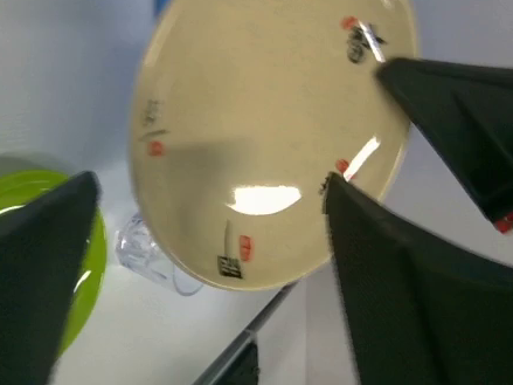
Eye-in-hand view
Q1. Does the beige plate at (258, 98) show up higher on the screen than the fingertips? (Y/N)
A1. Y

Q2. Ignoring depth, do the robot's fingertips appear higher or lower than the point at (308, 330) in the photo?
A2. higher

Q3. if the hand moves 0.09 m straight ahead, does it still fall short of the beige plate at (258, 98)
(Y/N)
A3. N

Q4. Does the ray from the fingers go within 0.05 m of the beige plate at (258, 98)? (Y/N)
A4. Y

